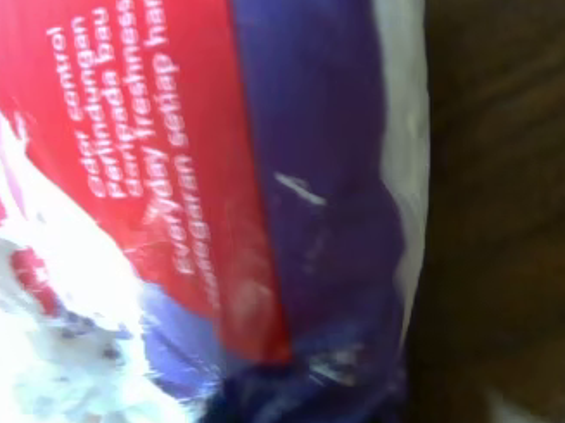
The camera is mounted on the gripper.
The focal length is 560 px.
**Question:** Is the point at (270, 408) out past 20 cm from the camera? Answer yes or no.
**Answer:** No

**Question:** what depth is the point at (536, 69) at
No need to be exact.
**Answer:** About 10 cm

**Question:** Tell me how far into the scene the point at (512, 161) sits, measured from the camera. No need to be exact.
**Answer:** About 10 cm

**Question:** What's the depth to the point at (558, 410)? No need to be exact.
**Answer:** About 10 cm

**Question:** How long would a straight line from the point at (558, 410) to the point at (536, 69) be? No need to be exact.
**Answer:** About 6 cm

